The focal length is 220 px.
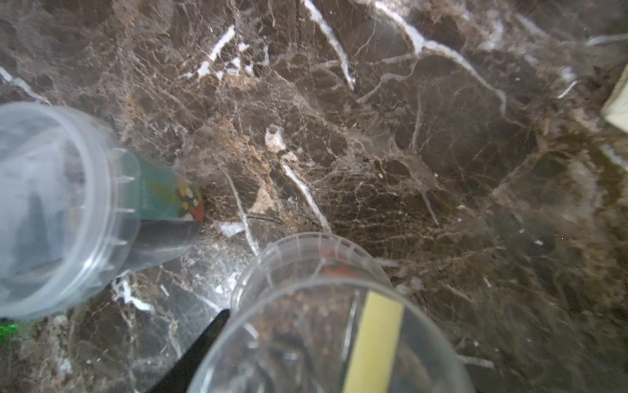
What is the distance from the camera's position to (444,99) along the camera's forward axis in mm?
125

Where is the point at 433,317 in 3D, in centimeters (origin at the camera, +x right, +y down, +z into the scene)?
(6.2, 5.8, 11.3)

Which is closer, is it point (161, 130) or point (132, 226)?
point (132, 226)

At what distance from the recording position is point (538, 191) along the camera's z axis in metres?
0.114

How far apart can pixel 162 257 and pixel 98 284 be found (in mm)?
36

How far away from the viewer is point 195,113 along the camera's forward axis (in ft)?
0.463

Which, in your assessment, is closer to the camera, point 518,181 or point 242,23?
point 518,181

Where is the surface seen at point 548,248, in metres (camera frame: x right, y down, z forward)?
(0.120, 0.025, 0.111)

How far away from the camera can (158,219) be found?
0.310ft

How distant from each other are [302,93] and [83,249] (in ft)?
0.390

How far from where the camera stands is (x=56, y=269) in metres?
0.070

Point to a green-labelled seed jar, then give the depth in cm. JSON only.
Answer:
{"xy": [67, 203], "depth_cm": 7.5}

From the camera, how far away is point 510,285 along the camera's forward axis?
0.364 feet

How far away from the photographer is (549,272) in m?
0.110

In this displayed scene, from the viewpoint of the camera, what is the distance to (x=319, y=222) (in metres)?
0.125

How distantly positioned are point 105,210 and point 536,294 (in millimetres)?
187

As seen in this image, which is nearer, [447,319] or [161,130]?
[447,319]

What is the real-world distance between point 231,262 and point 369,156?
0.321 feet
